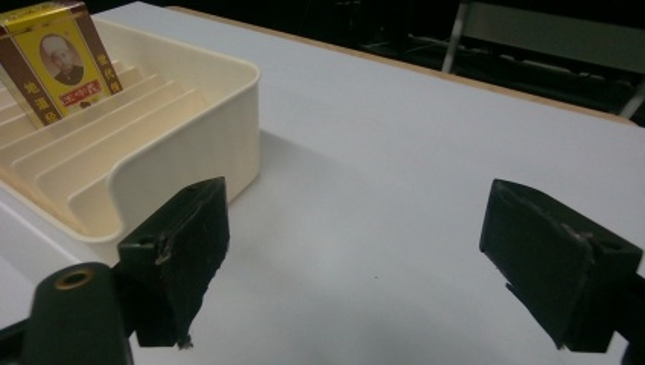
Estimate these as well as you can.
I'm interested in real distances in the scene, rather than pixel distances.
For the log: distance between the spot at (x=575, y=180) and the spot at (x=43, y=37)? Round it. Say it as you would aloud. Forty-one centimetres
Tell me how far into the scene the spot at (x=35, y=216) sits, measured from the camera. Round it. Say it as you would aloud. Twenty-five centimetres
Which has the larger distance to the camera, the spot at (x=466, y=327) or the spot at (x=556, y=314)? The spot at (x=466, y=327)
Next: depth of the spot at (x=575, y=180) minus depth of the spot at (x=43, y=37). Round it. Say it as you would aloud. Nine centimetres
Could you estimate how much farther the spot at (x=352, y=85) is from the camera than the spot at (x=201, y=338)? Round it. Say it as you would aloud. Twenty-one centimetres
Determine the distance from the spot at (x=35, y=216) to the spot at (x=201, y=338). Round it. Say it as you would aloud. Seventeen centimetres
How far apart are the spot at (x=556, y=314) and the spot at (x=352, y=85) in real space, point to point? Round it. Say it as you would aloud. Thirty-six centimetres
